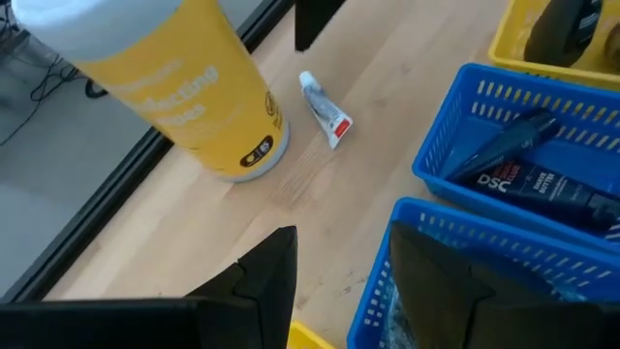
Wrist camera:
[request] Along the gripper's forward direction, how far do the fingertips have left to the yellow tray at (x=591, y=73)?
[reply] 14.8 cm
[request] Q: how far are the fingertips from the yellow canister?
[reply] 16.1 cm
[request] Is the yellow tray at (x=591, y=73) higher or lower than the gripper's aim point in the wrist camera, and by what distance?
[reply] up 5.0 cm
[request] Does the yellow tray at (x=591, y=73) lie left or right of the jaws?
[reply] right
